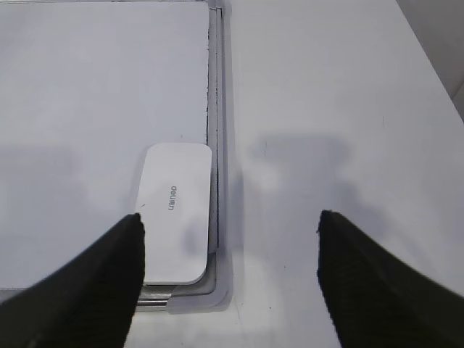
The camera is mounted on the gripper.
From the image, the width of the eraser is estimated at 5.6 centimetres.
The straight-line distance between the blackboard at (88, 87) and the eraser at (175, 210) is 22.4 centimetres.
